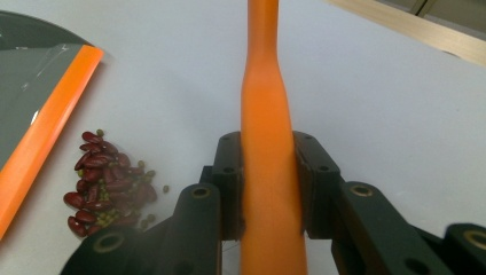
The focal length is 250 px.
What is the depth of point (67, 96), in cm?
19.1
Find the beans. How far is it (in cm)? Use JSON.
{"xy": [107, 185], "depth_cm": 16.1}
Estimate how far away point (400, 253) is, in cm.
4.7
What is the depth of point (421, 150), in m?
0.20
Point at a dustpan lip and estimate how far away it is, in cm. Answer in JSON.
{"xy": [46, 120], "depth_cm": 17.7}
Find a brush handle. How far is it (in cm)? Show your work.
Position in the image: (264, 103)
Edge pixels: (241, 137), (292, 137)
Size in the image = 292 - 241 = 51 px
Actual size: about 2.0 cm
Distance from the camera = focal length * actual size / size in the image = 250 * 2.0 / 51 = 9.8 cm
